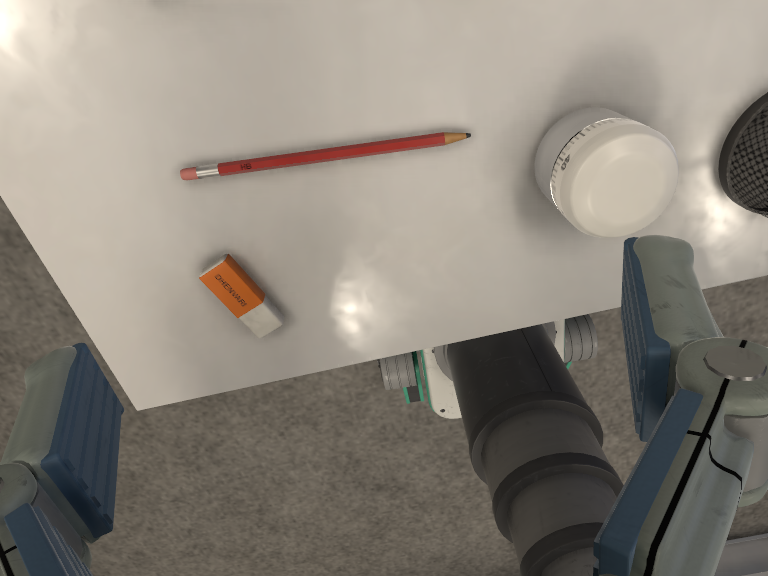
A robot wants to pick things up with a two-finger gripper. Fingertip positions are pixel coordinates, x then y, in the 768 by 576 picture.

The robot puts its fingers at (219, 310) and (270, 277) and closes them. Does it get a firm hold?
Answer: Yes

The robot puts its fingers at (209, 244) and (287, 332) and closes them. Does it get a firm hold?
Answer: Yes

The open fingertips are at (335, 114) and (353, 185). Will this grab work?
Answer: Yes

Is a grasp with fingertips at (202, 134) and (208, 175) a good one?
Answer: No

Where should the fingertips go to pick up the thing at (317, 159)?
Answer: [[326, 132], [328, 172]]

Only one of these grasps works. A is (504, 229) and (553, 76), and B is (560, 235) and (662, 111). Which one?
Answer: B

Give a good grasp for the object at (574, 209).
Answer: [[551, 229], [655, 105]]

